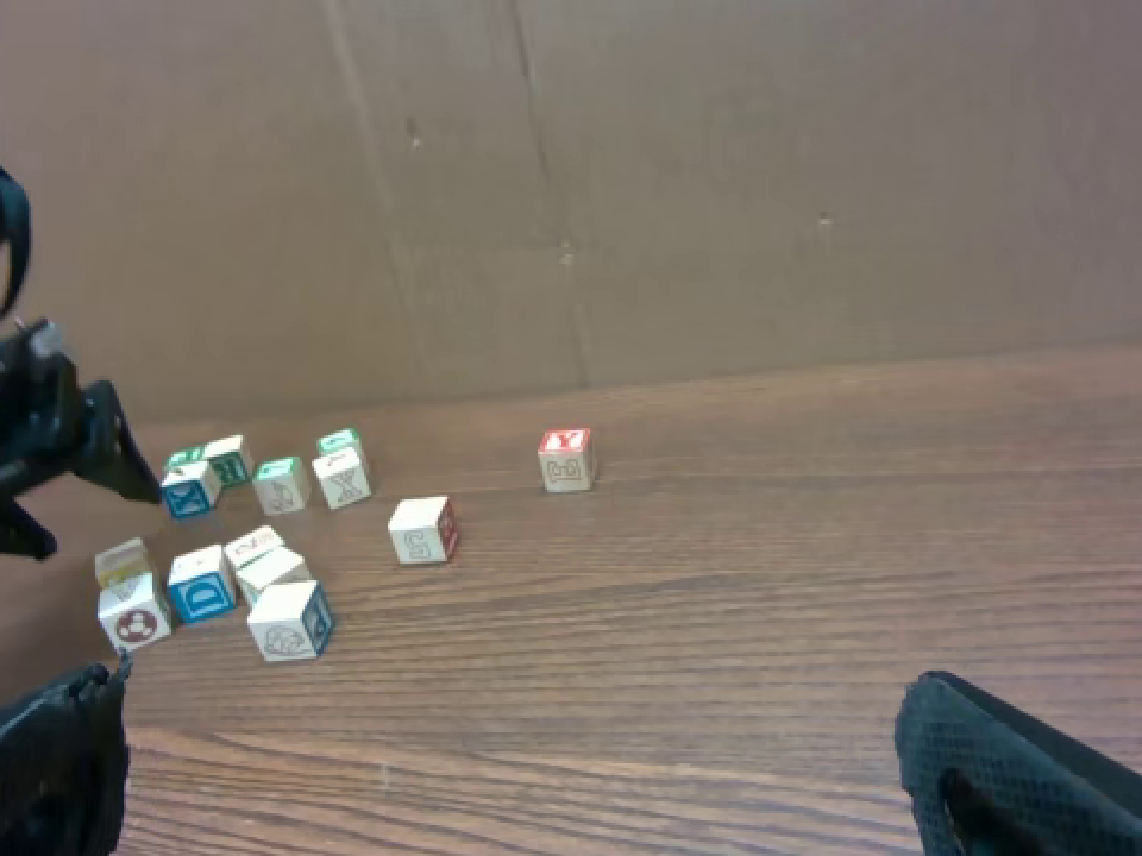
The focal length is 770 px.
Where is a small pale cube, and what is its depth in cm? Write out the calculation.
Location: (291, 621)
Opposite edges: (248, 625), (331, 617)
Apparent size = sqrt((331 - 248)**2 + (625 - 617)**2) = 83 px
Physical size ~ 4.2 cm
Distance from the camera = focal length * physical size / apparent size = 770 * 4.2 / 83 = 39.0 cm
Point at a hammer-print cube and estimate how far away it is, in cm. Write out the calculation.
Location: (201, 593)
Opposite edges: (190, 555), (210, 616)
Apparent size = sqrt((210 - 190)**2 + (616 - 555)**2) = 64 px
Physical size ~ 3.8 cm
Distance from the camera = focal length * physical size / apparent size = 770 * 3.8 / 64 = 45.7 cm
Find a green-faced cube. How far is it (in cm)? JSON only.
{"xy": [281, 483], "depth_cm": 55.0}
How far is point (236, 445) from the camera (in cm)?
61.5
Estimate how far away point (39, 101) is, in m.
0.680
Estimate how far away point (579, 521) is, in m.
0.469
